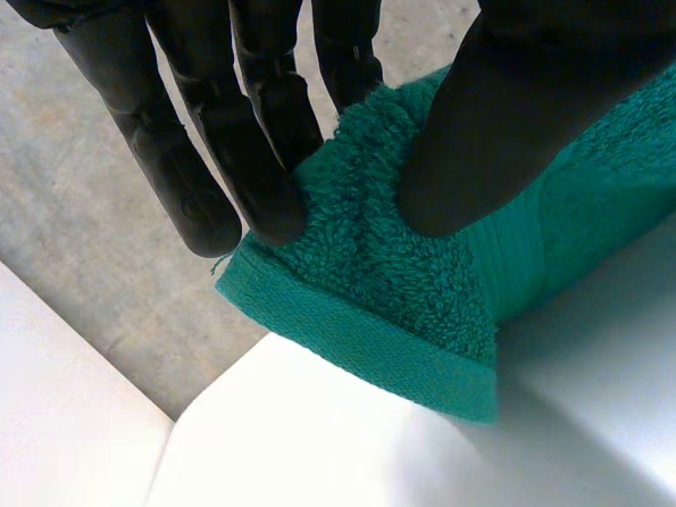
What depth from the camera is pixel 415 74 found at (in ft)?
2.074

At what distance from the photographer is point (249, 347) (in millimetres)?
654

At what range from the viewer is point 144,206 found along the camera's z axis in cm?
59.9

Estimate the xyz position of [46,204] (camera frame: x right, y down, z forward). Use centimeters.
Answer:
(-38.6, -6.5, 57.7)

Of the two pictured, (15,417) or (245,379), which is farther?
(245,379)

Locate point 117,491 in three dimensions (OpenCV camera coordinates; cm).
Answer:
(-22.5, 24.3, 44.9)

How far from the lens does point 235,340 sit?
650 mm

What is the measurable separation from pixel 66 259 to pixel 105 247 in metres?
0.053

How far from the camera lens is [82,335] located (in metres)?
0.611

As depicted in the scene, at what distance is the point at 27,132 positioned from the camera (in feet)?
1.835

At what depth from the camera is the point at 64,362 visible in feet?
1.740

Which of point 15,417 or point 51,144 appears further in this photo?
point 51,144

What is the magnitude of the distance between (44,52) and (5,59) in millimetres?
48

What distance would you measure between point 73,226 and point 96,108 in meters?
0.159

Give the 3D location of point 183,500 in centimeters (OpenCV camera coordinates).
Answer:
(-14.3, 22.9, 40.8)

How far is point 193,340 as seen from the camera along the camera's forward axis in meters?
0.640

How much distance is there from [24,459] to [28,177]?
356 millimetres

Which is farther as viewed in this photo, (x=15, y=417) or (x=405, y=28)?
(x=405, y=28)

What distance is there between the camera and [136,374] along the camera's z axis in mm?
632

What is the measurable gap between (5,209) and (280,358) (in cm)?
41.2

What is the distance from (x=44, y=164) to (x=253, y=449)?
0.459 meters
